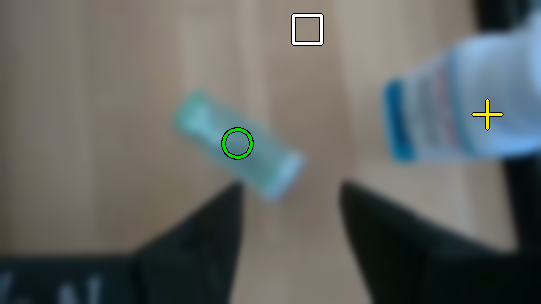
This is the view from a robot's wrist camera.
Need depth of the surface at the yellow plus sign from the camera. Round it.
4 inches
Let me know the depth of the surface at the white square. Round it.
6 inches
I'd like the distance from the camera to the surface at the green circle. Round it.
6 inches
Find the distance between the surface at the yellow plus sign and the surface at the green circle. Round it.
4 inches
